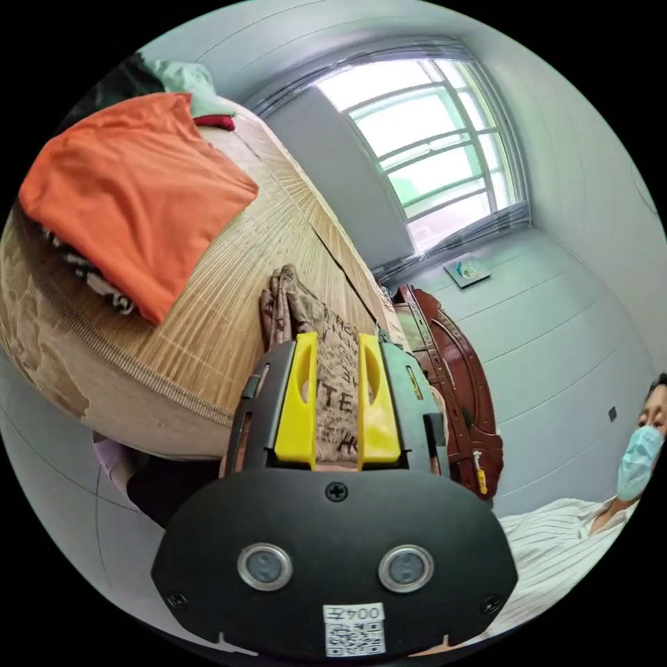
The distance from the camera to pixel [297, 280] is 41 cm.
Pixel [468, 279] is at a depth of 239 cm.
Of the pair pixel [330, 240] and pixel [413, 347], the one farther out is pixel [413, 347].
The scene depth at pixel [427, 265] is 293 cm.
In this image, the depth of pixel [439, 205] is roughly 233 cm.
Measured in 3D, the distance from pixel [413, 347] to pixel [439, 205] is 226 cm.
From the lens, pixel [323, 219] is about 120 cm away.
